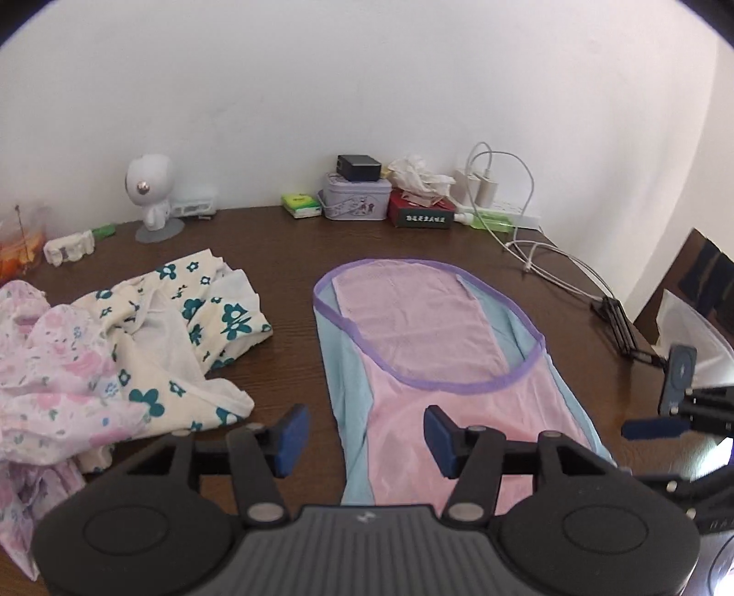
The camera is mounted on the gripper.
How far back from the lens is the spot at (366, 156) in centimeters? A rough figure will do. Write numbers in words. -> Fifty-three centimetres
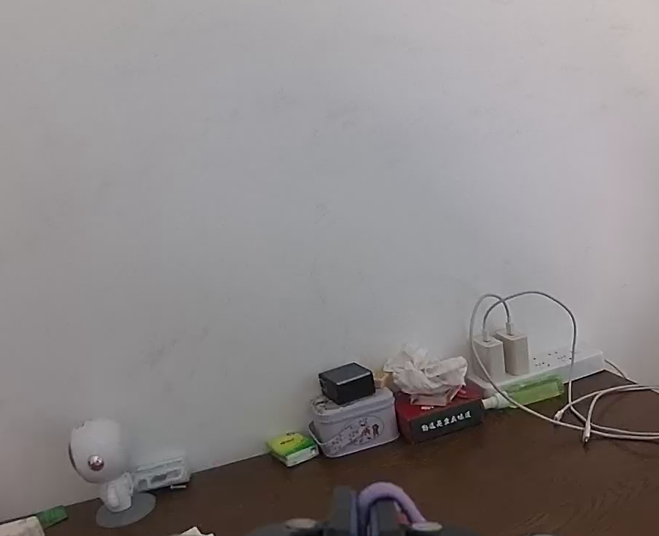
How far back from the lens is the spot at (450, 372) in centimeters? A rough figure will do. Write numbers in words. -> Sixty-eight centimetres
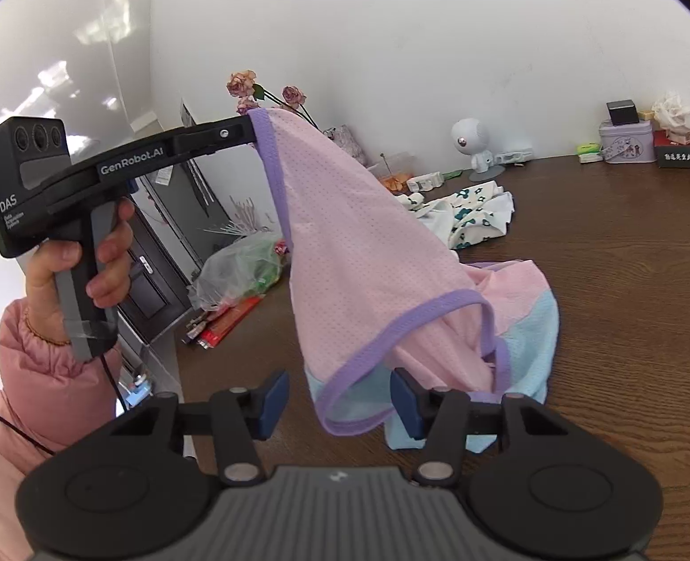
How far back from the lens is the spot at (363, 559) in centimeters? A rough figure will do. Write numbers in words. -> Three centimetres
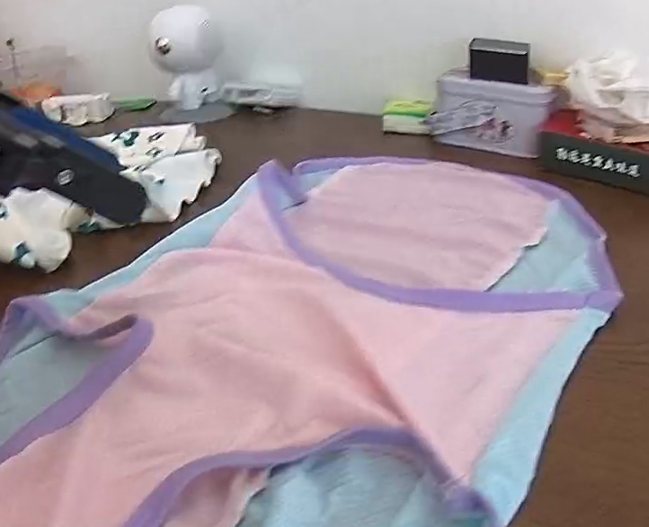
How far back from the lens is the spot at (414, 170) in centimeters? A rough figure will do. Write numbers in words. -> Fifty-four centimetres
